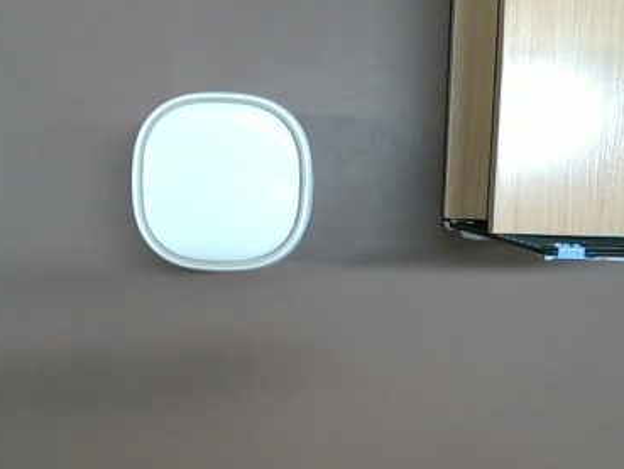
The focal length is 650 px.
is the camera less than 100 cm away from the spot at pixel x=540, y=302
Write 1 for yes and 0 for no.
1

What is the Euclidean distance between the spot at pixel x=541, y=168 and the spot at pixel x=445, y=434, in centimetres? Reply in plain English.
The 3D distance between the spot at pixel x=541, y=168 and the spot at pixel x=445, y=434 comes to 30.6 cm.

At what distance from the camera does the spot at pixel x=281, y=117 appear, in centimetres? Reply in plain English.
Looking through the camera, the spot at pixel x=281, y=117 is about 47.8 cm away.

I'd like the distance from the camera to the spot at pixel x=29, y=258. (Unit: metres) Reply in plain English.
The spot at pixel x=29, y=258 appears at a camera distance of 0.614 m.

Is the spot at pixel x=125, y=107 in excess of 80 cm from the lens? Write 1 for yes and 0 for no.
0

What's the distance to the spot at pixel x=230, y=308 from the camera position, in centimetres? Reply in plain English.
From the viewpoint of this photo, the spot at pixel x=230, y=308 is 62.3 cm away.

